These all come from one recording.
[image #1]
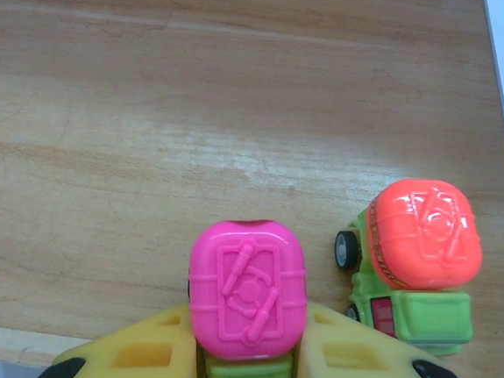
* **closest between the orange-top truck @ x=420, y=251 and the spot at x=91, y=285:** The orange-top truck @ x=420, y=251.
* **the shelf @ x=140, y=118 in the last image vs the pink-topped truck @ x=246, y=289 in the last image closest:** The pink-topped truck.
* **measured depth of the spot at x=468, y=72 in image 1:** 157 mm.
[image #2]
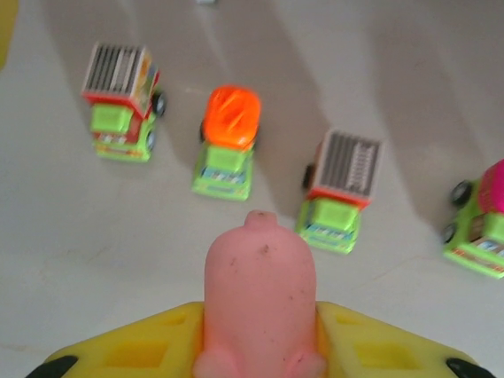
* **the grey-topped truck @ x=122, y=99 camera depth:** 166 mm.
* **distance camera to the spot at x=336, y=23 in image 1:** 164 mm.
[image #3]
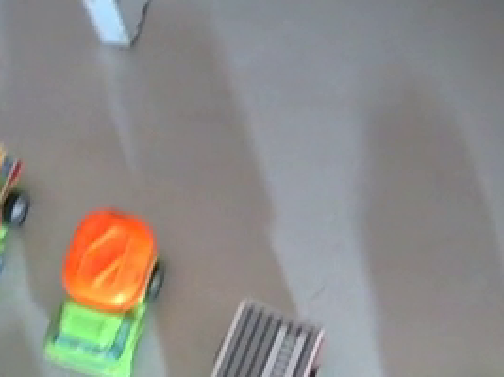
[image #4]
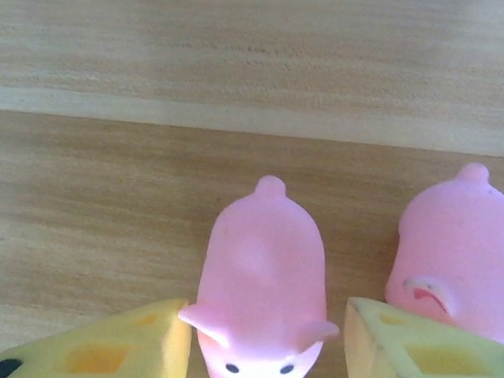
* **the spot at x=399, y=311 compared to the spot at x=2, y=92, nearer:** The spot at x=399, y=311.
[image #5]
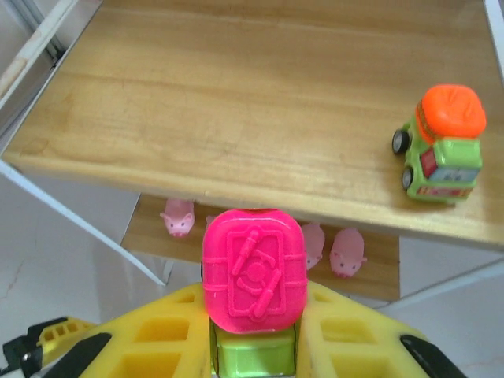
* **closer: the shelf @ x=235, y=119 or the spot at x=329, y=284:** The shelf @ x=235, y=119.
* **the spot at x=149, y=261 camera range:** 481 mm.
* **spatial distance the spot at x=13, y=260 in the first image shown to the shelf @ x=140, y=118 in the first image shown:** 68 mm.
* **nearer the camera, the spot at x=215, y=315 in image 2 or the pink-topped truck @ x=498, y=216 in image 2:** The spot at x=215, y=315 in image 2.
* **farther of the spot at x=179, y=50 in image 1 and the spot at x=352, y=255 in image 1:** The spot at x=179, y=50 in image 1.
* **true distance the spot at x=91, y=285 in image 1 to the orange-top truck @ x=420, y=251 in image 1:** 101 mm.
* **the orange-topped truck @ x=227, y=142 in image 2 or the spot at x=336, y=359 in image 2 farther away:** The orange-topped truck @ x=227, y=142 in image 2.
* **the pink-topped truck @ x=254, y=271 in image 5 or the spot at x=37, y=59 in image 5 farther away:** The spot at x=37, y=59 in image 5.
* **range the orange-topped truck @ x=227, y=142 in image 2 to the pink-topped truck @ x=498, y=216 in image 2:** 124 mm.
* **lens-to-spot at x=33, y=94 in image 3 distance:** 290 mm.
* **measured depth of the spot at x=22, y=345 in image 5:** 283 mm.
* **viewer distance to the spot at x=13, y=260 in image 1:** 114 mm.
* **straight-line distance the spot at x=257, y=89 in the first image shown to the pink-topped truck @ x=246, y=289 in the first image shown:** 102 mm.
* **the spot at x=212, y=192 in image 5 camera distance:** 163 mm.
